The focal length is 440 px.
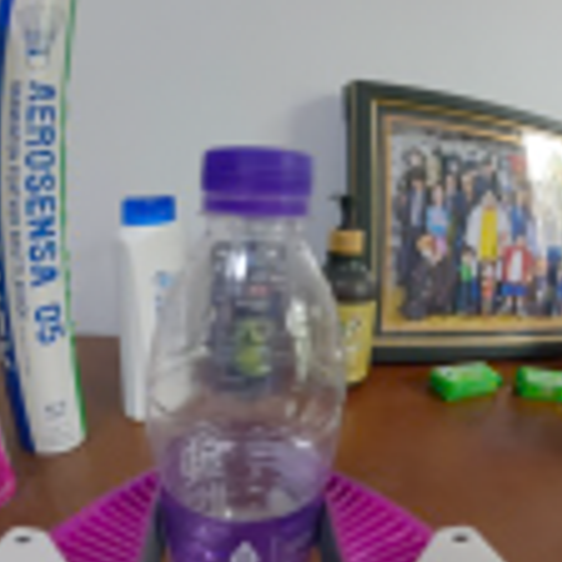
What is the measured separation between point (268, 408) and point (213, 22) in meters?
0.551

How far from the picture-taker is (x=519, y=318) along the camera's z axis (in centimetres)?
54.4

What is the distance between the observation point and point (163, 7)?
48.6 centimetres

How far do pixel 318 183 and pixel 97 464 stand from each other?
41.9 cm

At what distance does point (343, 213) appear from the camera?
435 millimetres

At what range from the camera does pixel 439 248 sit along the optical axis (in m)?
0.524

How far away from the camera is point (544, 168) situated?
53.5 centimetres

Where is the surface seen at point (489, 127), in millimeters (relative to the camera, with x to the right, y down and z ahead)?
(283, -207, 517)

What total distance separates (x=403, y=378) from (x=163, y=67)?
49.0 cm

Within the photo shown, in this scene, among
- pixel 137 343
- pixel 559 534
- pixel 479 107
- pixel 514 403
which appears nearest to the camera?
pixel 559 534

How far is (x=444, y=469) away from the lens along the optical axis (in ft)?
1.069

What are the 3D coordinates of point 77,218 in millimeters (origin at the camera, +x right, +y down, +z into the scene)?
(-269, -87, 538)

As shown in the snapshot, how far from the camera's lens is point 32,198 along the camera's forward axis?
266mm

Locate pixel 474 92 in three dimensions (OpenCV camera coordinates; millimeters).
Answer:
(283, -273, 547)

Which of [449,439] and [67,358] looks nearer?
[67,358]

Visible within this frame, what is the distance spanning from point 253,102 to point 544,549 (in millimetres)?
562

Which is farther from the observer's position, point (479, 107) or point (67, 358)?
point (479, 107)

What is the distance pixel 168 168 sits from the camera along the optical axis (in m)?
0.537

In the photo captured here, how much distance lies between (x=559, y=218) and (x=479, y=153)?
0.163 m

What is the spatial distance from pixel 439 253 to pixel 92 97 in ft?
1.604

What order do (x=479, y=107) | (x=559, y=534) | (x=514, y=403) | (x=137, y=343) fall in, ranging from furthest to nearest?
(x=479, y=107) → (x=514, y=403) → (x=137, y=343) → (x=559, y=534)

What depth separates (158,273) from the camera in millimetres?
356

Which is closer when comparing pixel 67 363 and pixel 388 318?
pixel 67 363
